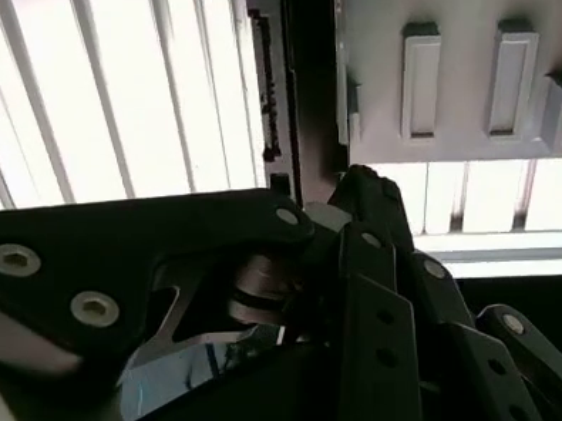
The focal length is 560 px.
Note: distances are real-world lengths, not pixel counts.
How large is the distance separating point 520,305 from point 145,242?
1.26m

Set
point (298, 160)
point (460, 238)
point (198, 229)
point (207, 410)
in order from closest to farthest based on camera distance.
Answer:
point (207, 410) → point (198, 229) → point (298, 160) → point (460, 238)

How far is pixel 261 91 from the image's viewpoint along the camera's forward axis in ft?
0.50

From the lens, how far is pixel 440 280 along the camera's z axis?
0.12 m

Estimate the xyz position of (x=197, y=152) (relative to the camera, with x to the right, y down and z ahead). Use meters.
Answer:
(-0.048, -0.033, 0.335)

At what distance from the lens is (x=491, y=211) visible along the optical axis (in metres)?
0.34

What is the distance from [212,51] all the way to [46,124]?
0.11 meters

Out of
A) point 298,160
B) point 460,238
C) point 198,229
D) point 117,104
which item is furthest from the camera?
point 460,238

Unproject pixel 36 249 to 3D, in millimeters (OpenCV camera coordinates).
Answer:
(-34, 5, 80)

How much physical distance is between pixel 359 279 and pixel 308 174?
7.0 centimetres

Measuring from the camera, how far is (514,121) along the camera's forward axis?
0.29 meters

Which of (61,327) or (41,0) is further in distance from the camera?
(41,0)

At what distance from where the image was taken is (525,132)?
302mm

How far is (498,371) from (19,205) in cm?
35.3

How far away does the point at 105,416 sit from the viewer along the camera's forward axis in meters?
0.07

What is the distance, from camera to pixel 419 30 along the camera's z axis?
0.28m

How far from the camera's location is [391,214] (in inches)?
5.48

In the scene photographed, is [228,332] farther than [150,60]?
No

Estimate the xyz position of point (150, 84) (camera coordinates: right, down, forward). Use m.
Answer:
(-0.070, -0.068, 0.315)

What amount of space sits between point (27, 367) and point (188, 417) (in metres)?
0.02

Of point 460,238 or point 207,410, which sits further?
point 460,238

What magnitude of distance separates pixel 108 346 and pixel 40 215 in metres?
0.03

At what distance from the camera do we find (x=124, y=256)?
0.280ft
